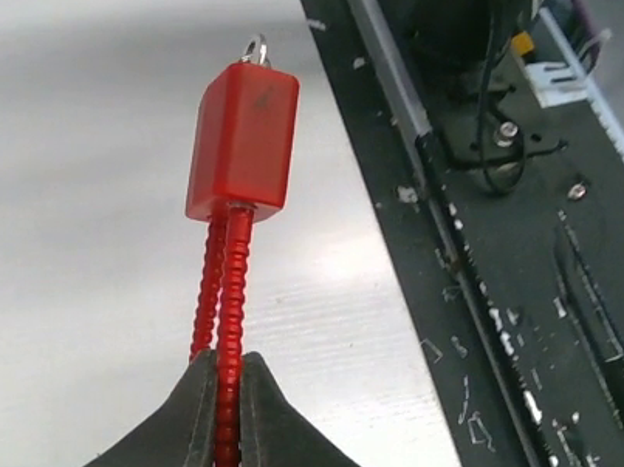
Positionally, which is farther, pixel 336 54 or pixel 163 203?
pixel 336 54

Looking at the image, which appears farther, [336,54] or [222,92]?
[336,54]

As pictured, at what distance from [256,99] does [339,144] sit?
0.256 m

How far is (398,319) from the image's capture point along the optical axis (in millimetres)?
328

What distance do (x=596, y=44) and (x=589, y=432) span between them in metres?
0.274

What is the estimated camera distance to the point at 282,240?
0.344 meters

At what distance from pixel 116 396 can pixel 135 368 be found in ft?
0.055

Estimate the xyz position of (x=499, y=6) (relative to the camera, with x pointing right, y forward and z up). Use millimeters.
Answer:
(101, 353, 123)

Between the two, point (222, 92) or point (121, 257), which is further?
point (121, 257)

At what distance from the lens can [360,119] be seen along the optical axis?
41.9cm

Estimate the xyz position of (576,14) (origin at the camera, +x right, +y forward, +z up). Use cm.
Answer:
(18.6, 46.3, 15.4)

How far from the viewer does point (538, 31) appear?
1.492 ft

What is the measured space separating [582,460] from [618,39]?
0.301 metres

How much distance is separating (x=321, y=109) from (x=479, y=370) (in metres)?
0.187

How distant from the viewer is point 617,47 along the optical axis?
0.451m

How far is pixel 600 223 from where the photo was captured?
0.370 metres

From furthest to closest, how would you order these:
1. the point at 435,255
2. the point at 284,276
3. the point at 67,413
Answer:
the point at 435,255 > the point at 284,276 > the point at 67,413

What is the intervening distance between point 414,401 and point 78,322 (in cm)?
17.8

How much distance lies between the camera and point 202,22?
0.425m

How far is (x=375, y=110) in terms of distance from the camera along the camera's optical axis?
42.5 cm

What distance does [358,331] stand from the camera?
321mm

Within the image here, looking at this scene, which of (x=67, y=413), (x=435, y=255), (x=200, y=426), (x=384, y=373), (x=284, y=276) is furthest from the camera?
(x=435, y=255)

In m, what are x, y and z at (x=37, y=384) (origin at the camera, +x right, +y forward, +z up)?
(-0.137, 0.283, -0.075)
